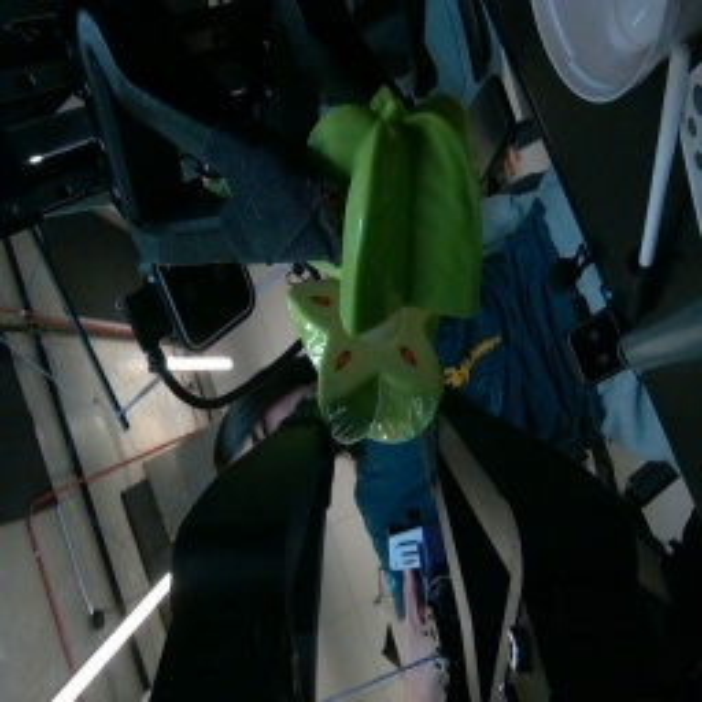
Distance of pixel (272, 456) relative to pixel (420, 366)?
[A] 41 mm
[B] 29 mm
A
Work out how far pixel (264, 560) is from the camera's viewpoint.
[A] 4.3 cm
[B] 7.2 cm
B
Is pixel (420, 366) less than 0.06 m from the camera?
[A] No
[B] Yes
A
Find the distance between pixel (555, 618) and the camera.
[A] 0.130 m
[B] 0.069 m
B
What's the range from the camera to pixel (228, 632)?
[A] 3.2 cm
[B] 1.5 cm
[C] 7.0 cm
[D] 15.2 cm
C
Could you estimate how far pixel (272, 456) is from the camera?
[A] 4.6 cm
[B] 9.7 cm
B
